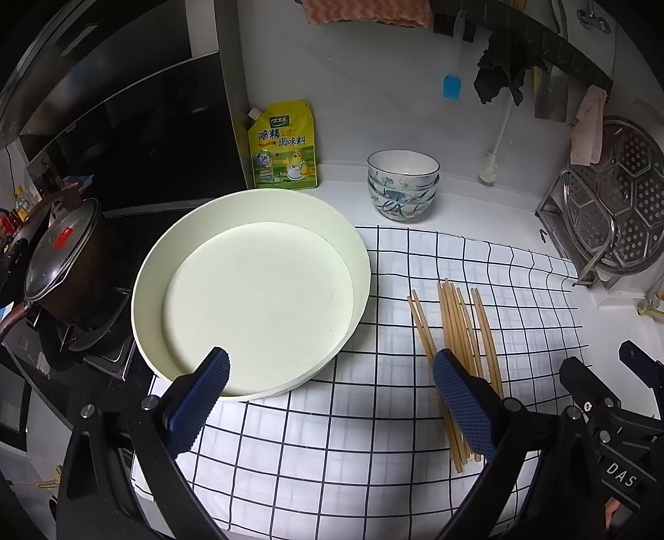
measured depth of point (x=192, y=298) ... 0.303 m.
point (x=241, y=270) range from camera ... 0.329 m.
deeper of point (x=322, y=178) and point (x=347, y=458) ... Point (x=322, y=178).
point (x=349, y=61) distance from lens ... 0.303 m.
